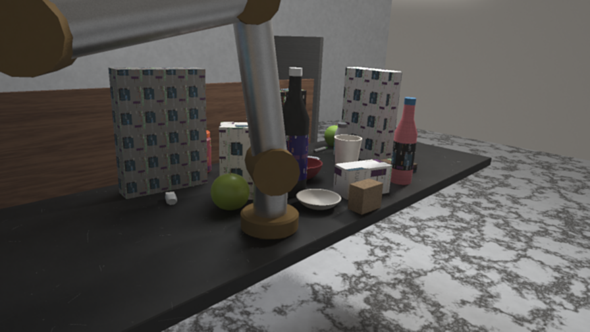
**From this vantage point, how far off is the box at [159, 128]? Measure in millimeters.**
~921mm

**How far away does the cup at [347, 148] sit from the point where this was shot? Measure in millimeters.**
~1084mm

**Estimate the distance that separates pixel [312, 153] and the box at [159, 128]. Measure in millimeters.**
~589mm

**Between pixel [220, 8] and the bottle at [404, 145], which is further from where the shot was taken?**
The bottle at [404, 145]

